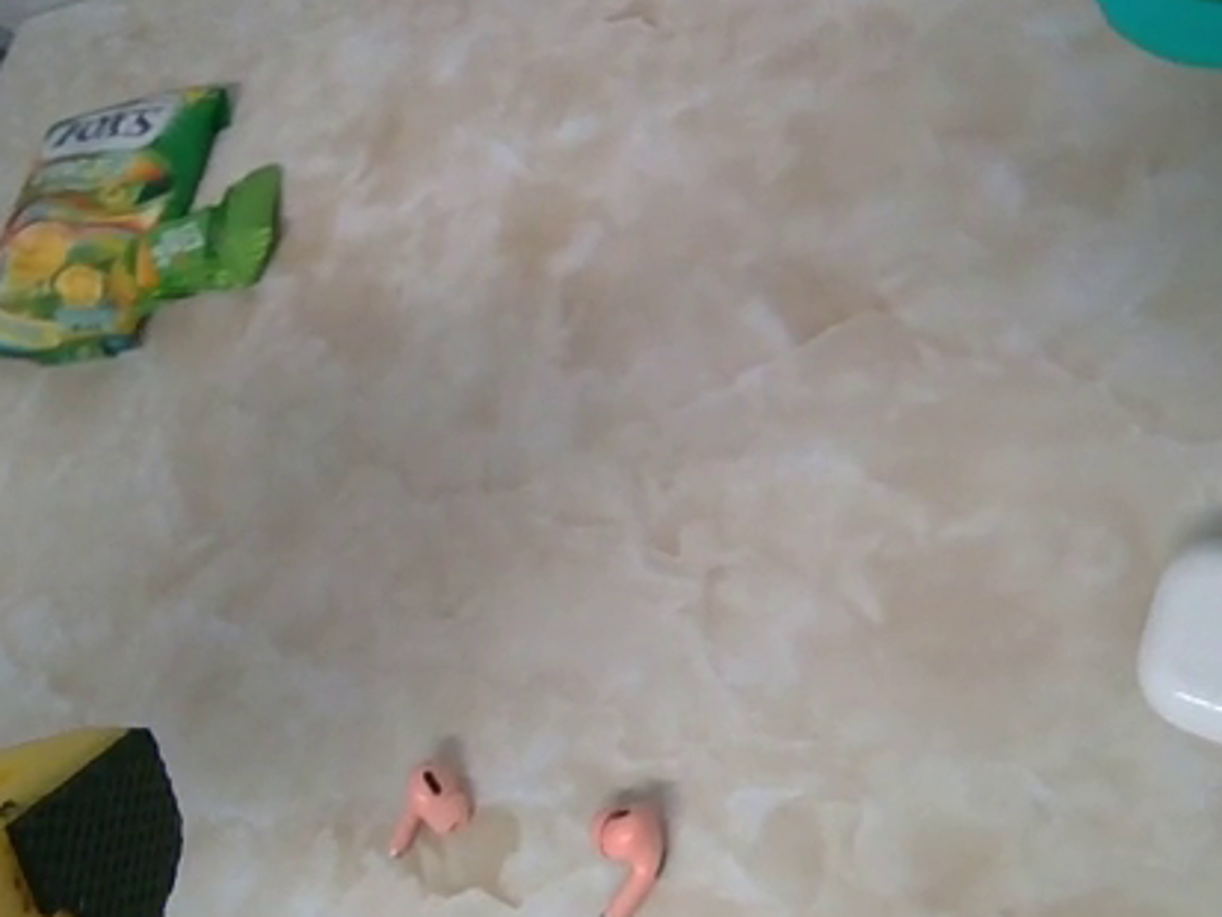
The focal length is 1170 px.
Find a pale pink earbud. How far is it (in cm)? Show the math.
Location: (625, 829)
Endpoints: (625, 806), (636, 909)
Span in the image = sqrt((636 - 625)^2 + (909 - 806)^2) = 104 px
Physical span ≈ 2.8 cm
Depth = focal length * physical span / span in the image = 1170 * 2.8 / 104 = 31.5 cm
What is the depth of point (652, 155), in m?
0.43
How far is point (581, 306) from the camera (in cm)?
41.6
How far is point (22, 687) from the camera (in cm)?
48.3
